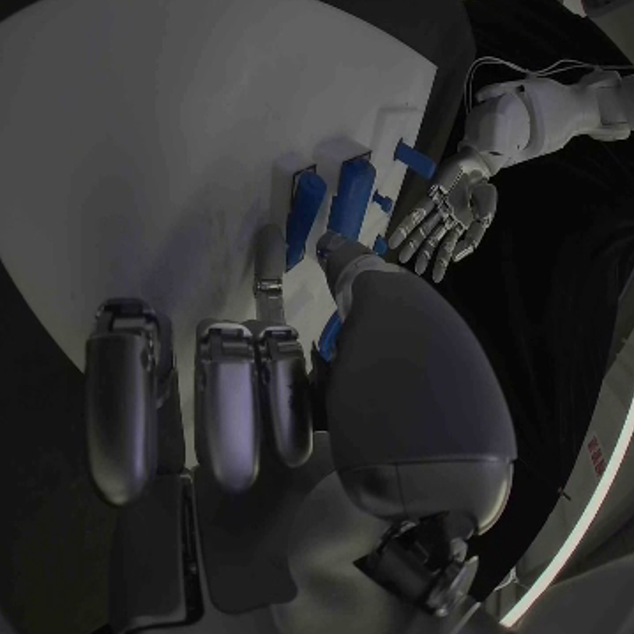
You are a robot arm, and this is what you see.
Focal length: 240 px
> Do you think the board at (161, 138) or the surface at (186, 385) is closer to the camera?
The closer one is the board at (161, 138).
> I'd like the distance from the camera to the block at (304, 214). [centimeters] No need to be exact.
It's roughly 12cm from the lens.
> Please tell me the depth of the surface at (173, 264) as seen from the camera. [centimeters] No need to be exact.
Maybe 9cm.
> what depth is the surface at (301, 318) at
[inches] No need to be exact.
Approximately 9in.
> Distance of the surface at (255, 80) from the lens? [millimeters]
Depth: 73mm.
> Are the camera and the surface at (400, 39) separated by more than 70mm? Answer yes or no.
yes
